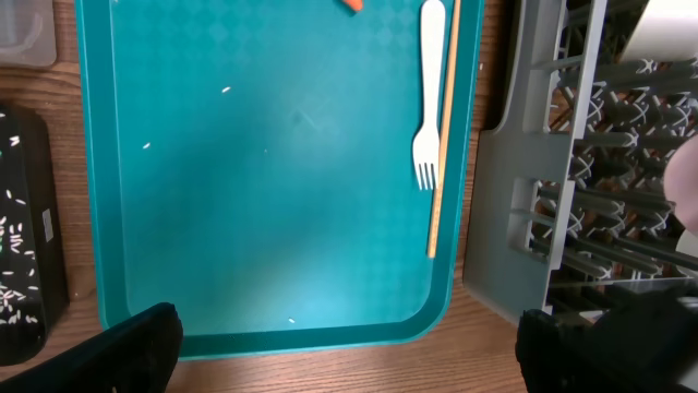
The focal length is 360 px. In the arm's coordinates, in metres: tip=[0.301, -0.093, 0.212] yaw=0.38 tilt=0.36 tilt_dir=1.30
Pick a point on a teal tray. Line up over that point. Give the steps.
Teal tray: at (260, 205)
Going straight down, the gripper lands at: (291, 194)
Error right in the picture ≈ -0.026 m
Error up in the picture ≈ -0.009 m
Picture right, in the arm's axes = (cos(yaw), sin(yaw)) = (cos(0.38), sin(0.38)) = (0.929, 0.371)
Picture up, in the arm's axes = (-sin(yaw), cos(yaw)) = (-0.371, 0.929)
Move = error right × picture right + error up × picture up = -0.026 × (0.929, 0.371) + (-0.009) × (-0.371, 0.929) = (-0.021, -0.018) m
Goal = tip + move = (0.301, -0.093) + (-0.021, -0.018) = (0.280, -0.111) m
Length of the move = √((-0.021)² + (-0.018)²) = 0.028 m
Lined up before the move (within 0.02 m)? 0.028 ≥ 0.02, so no
